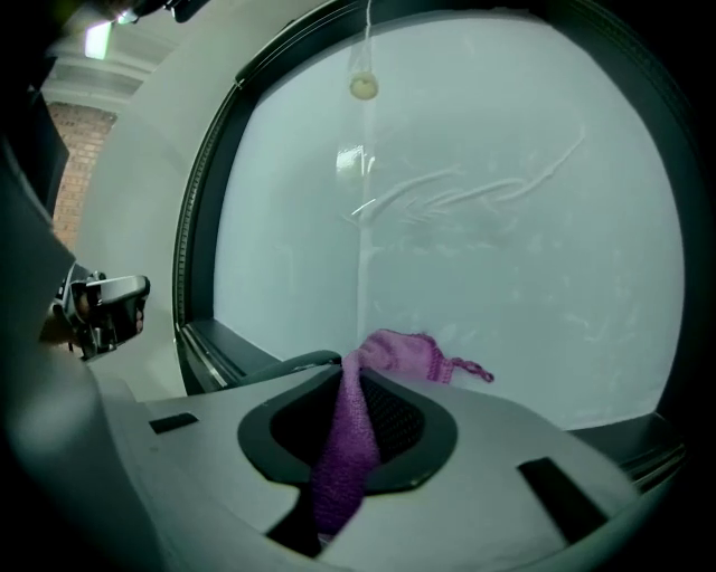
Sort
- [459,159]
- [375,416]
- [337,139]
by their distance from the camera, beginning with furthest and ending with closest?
1. [337,139]
2. [459,159]
3. [375,416]

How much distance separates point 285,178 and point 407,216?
0.190m

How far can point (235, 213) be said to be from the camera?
0.930 ft

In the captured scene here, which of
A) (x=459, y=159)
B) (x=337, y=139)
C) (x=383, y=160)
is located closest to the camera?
(x=459, y=159)

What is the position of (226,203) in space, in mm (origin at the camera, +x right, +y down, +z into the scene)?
(-307, -188, 313)

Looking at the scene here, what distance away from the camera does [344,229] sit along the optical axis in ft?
0.529

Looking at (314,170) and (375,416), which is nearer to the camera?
(375,416)

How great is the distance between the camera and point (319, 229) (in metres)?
0.176

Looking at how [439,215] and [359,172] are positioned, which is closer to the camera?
[439,215]

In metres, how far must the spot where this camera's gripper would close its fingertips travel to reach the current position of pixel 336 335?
0.060

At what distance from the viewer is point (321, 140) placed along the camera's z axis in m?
0.180

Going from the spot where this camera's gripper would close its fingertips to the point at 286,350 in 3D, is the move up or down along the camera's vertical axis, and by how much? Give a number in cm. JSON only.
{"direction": "down", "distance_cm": 3.2}

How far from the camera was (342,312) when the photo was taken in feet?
0.530

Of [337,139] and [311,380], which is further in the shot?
[337,139]

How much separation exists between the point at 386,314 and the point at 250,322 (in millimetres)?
230

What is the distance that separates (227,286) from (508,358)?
1.389ft

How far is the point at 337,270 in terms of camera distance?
0.540ft

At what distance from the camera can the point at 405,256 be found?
0.438 feet

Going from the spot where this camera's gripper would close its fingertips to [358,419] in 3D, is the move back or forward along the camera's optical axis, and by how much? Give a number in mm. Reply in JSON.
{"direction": "back", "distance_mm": 25}

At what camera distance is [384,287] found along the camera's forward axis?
0.465 feet

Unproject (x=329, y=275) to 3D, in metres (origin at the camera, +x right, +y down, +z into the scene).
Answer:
(-0.029, -0.009, 0.169)

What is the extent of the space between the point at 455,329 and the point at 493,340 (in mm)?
30

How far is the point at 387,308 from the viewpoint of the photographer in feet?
0.459

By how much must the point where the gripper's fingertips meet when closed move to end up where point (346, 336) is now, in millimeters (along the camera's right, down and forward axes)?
(-5, -2, 53)

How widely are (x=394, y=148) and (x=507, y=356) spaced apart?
8.03 inches

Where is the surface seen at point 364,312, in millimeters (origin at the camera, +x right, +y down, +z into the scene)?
(5, 25, 151)

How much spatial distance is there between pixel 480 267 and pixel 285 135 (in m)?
0.339
